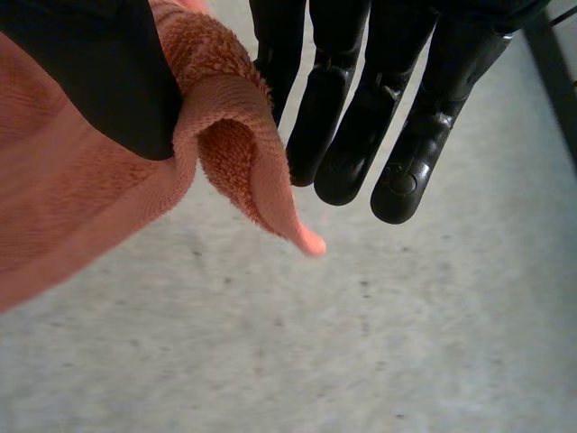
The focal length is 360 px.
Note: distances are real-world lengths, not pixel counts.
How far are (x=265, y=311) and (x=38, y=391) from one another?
0.307 metres

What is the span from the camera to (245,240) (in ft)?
1.885

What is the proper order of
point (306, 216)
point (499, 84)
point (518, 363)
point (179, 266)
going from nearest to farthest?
point (179, 266) < point (306, 216) < point (518, 363) < point (499, 84)

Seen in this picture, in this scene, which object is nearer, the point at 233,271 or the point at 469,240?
the point at 233,271

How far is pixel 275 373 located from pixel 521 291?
686 mm

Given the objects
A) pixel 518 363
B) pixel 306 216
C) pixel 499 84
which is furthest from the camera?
pixel 499 84

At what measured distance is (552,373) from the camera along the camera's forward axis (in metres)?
0.871

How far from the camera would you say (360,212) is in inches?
27.39

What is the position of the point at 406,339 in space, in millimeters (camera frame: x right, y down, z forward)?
(234, 244, 685)

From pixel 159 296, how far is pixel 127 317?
48 mm

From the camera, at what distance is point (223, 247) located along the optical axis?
55.5cm

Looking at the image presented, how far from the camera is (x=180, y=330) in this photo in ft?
1.655

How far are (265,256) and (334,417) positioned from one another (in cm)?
29.1

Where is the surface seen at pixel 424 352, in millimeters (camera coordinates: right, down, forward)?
(275, 274, 699)

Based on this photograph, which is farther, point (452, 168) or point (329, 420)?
point (452, 168)

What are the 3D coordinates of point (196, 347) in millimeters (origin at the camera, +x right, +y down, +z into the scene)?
(-127, 193, 510)

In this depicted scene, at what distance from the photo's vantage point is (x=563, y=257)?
0.990 m

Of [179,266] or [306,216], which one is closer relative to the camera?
[179,266]

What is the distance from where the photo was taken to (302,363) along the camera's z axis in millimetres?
579

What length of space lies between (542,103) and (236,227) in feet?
3.549

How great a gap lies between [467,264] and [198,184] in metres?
0.626

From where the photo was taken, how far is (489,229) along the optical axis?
2.843 ft

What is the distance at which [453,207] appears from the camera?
0.819 m
